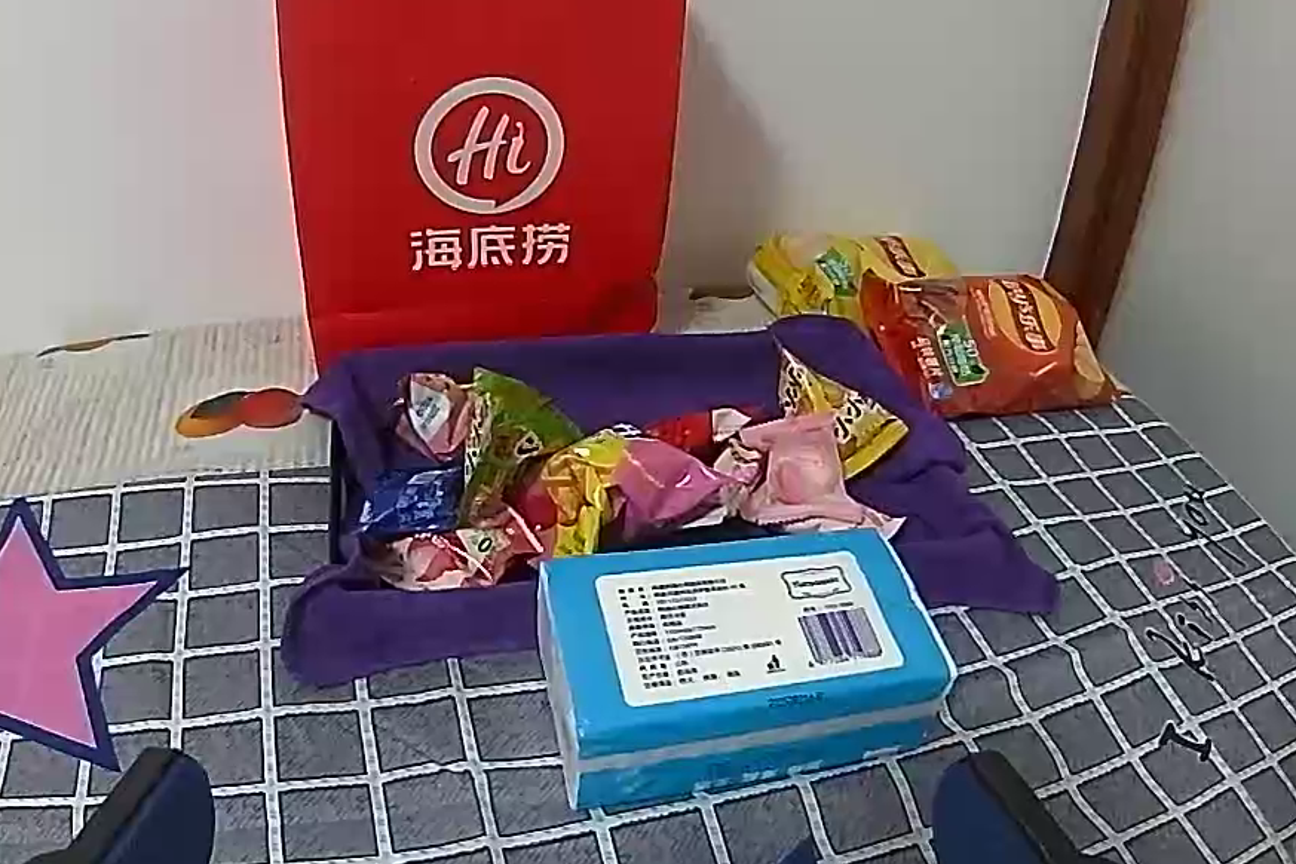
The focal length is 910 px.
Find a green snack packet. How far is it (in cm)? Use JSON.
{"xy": [518, 426], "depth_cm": 41.8}
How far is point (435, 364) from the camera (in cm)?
53.5
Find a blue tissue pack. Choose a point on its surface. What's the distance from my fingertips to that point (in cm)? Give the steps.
Where the fingertips would meet: at (570, 738), depth ≈ 13.1 cm
Blue tissue pack: at (701, 667), depth ≈ 33.4 cm
Ahead = object depth - fingertip depth = 33.4 - 13.1 = 20.3 cm
Right of the fingertips ≈ 4.8 cm
Down from the fingertips ≈ 2.7 cm
Straight-line distance = sqrt(ahead^2 + right^2 + down^2) = sqrt(20.3^2 + 4.8^2 + 2.7^2) = 21.0 cm
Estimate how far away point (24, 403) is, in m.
0.538
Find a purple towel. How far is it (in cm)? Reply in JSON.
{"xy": [346, 627], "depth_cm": 38.2}
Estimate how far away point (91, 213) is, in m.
0.552
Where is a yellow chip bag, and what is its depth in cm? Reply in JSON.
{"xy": [866, 426], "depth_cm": 50.1}
